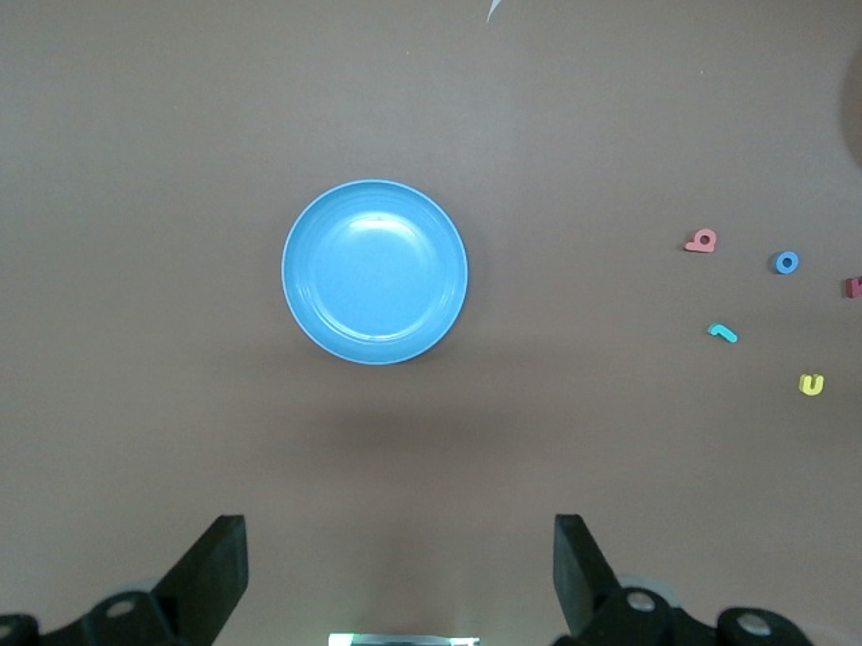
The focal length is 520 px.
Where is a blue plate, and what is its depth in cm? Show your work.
Position in the image: (375, 259)
Endpoints: (374, 179), (374, 364)
Span in pixels = 364 − 179 = 185 px
True span ≈ 19.7 cm
Distance = focal length × true span / span in pixels = 520 × 19.7 / 185 = 55.4 cm
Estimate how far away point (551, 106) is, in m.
0.550
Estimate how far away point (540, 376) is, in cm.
60.8
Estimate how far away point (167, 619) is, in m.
0.108
